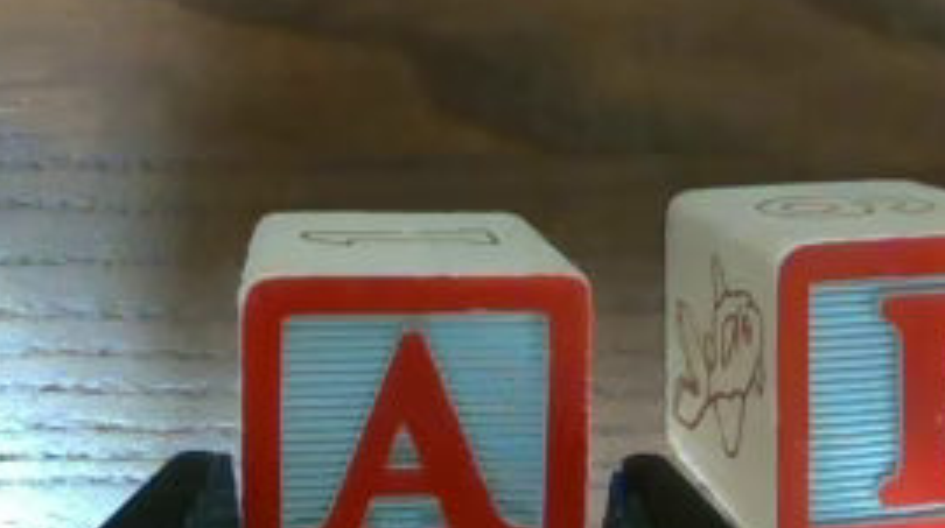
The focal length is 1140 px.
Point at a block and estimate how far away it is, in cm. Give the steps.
Location: (414, 309)
Edges: (243, 412), (586, 412)
Apparent size = 586 - 243 = 343 px
Actual size ~ 2.8 cm
Distance from the camera = focal length * actual size / apparent size = 1140 * 2.8 / 343 = 9.3 cm
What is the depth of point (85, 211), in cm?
12.1
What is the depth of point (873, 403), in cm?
9.9
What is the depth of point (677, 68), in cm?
12.6
